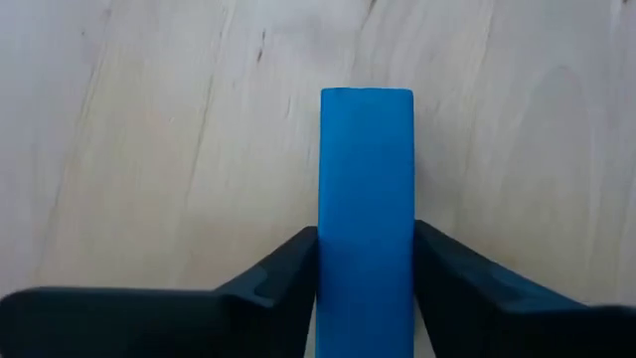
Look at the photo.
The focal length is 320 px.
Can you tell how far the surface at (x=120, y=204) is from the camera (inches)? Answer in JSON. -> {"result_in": 4.3}
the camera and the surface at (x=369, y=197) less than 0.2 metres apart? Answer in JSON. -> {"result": true}
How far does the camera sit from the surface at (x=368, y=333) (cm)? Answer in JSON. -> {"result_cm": 9.1}
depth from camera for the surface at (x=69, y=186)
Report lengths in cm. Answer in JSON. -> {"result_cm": 11.1}
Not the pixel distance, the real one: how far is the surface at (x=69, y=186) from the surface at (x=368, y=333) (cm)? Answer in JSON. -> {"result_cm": 11.1}
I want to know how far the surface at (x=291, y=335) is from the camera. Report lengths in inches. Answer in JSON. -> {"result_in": 2.6}
